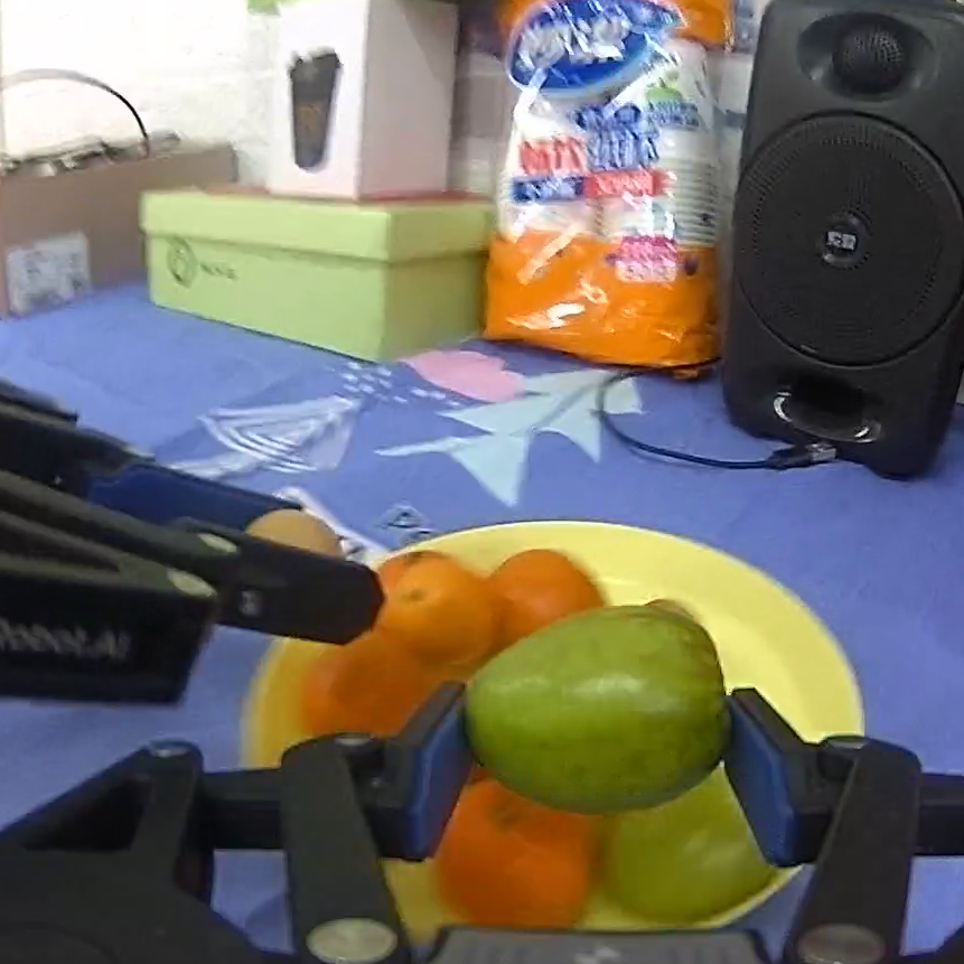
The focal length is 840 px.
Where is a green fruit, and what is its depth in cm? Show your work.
Position in the image: (600, 713)
Endpoints: (581, 612), (611, 811)
Apparent span = √((611 - 581)² + (811 - 612)²) = 201 px
Real span ≈ 3.2 cm
Distance = focal length × real span / apparent span = 840 × 3.2 / 201 = 13.4 cm
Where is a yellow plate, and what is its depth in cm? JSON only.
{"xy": [775, 648], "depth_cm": 29.0}
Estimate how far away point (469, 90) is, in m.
0.597
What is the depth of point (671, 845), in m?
0.191
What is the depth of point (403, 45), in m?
0.529
